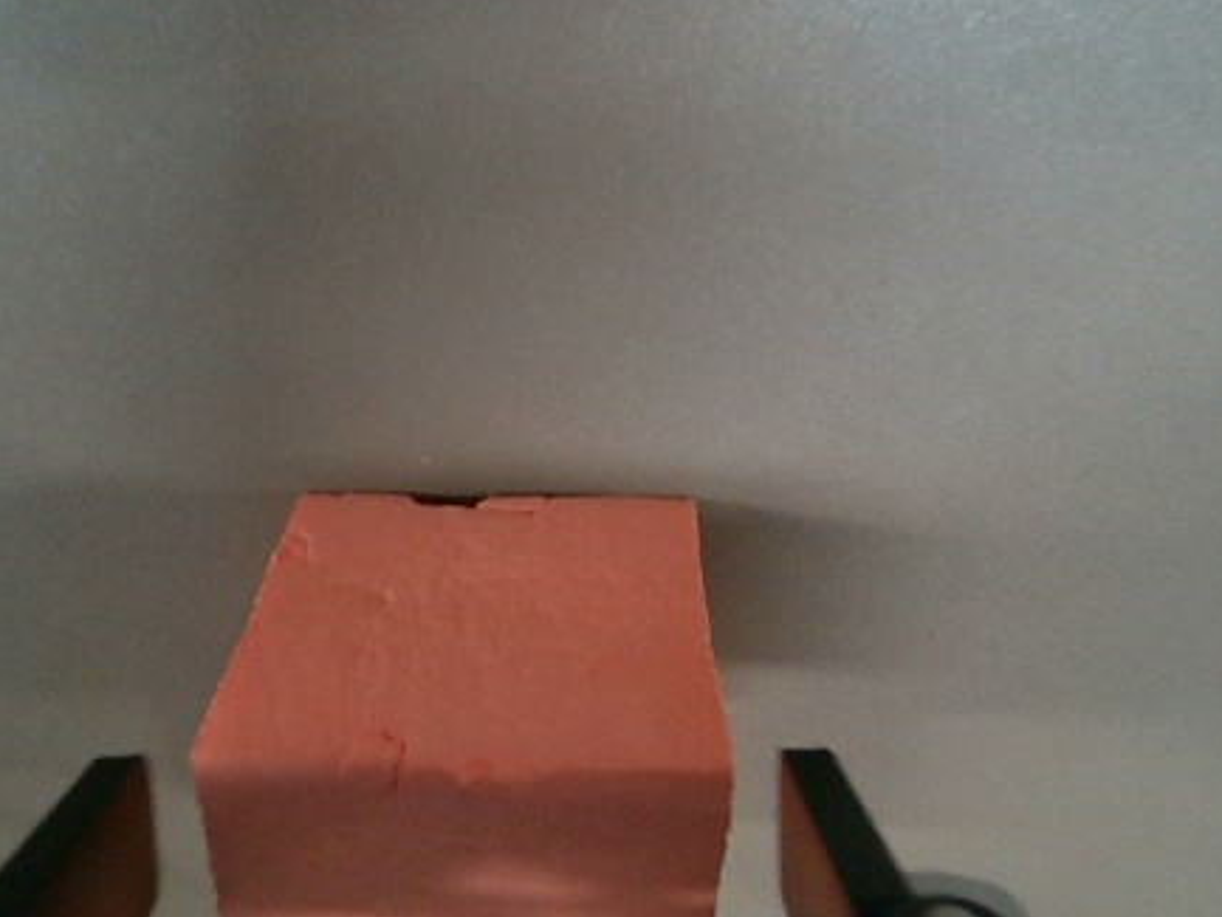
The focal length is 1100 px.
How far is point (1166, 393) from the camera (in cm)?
16.1
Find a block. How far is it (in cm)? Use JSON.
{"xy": [467, 768], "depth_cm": 12.6}
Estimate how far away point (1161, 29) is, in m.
0.141
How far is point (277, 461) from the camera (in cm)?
17.6
